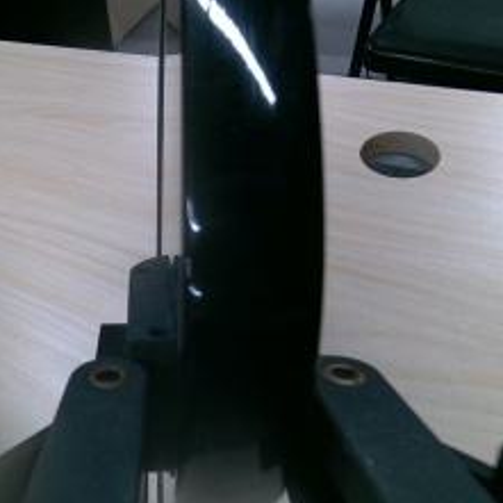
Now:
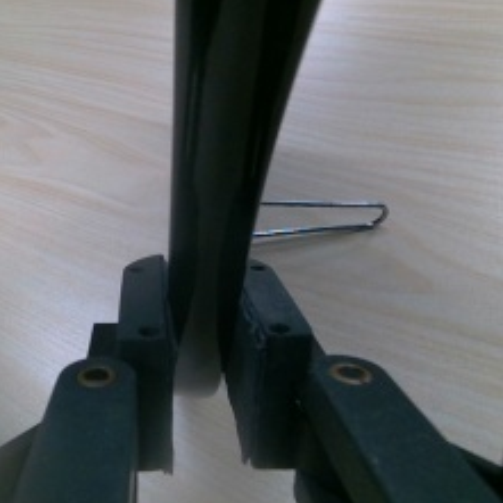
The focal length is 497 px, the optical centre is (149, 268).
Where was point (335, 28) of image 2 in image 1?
hidden
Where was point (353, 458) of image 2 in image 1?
on the gripper
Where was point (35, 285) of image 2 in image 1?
out of view
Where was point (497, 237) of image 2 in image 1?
out of view
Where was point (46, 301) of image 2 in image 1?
out of view
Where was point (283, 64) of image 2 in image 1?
on the gripper
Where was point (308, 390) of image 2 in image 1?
on the gripper
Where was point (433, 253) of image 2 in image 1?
out of view
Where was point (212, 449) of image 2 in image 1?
out of view
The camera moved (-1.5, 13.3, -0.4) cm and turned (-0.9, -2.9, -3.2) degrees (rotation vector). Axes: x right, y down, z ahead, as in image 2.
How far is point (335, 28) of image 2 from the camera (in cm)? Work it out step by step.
In image 1: hidden, so can't triangulate
Depth ≈ 30.0 cm
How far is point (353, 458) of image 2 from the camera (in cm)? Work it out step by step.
In image 1: it moves with the camera, so can't triangulate
Depth ≈ 5.7 cm
